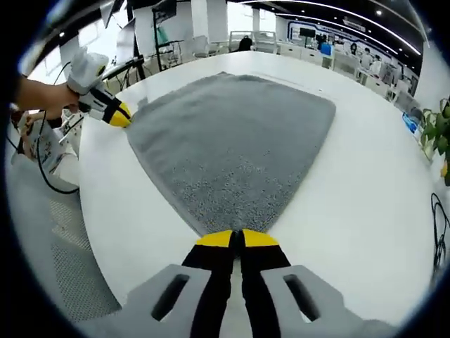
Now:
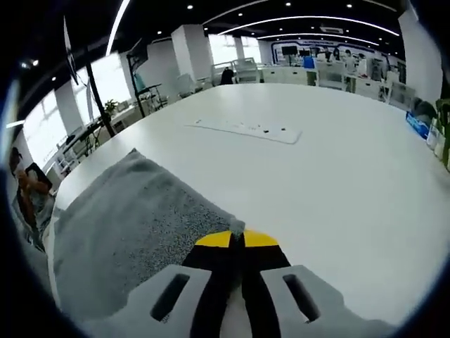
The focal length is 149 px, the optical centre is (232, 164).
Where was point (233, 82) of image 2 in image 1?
[251, 50]
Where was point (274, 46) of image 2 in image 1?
[291, 24]
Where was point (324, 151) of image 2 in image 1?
[352, 109]
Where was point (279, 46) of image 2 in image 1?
[297, 26]
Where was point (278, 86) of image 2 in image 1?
[307, 63]
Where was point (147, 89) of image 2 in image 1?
[168, 43]
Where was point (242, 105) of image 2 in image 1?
[289, 70]
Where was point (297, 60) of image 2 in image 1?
[312, 43]
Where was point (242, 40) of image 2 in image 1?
[260, 12]
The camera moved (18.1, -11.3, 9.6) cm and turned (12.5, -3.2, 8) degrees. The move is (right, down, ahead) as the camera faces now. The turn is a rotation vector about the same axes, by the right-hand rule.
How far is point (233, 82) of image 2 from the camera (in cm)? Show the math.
In image 1: (251, 50)
Lens distortion: too large to triangulate
Depth ≈ 227.5 cm
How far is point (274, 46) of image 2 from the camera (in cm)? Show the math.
In image 1: (291, 24)
Lens distortion: too large to triangulate
Depth ≈ 519.6 cm
